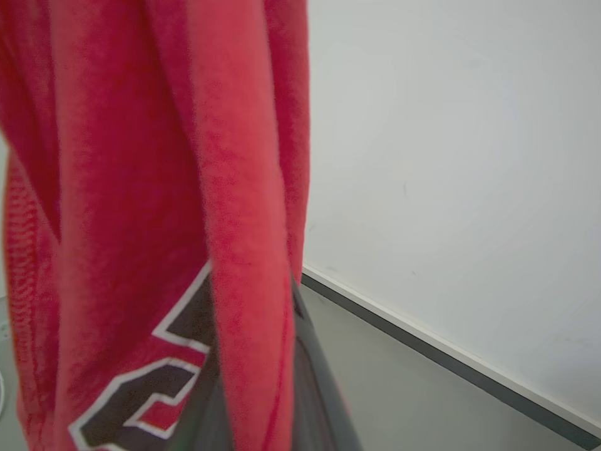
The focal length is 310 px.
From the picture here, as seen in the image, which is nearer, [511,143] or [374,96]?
[511,143]

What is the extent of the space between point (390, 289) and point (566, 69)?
16.45 inches

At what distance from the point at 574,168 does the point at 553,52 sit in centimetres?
15.3

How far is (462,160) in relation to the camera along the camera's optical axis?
0.51m

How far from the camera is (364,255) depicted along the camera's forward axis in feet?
2.08

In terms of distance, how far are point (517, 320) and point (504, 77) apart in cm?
37.1

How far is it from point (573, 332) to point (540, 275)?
101 millimetres

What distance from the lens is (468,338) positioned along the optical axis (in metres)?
0.56

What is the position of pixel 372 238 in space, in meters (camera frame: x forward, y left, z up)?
(0.618, -0.139, -0.027)

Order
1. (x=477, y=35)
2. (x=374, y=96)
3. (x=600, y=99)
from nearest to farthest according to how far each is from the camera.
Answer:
(x=600, y=99) → (x=477, y=35) → (x=374, y=96)

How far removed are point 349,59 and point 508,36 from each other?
0.23 m

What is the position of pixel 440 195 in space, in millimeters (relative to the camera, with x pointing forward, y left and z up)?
(533, -230, 49)

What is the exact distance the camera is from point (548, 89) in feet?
1.42

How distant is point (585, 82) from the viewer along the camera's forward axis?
410 mm

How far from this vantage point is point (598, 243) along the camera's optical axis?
0.44 meters

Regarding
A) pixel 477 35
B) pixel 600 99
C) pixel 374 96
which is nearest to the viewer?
pixel 600 99

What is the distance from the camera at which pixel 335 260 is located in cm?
67.3

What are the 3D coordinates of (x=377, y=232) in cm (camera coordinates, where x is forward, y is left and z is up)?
(60.8, -14.7, -1.4)

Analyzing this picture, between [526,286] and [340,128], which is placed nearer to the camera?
[526,286]

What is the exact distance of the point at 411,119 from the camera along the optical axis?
532 millimetres

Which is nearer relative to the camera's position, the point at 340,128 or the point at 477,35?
the point at 477,35

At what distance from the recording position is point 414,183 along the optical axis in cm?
55.0

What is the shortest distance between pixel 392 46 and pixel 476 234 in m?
0.33
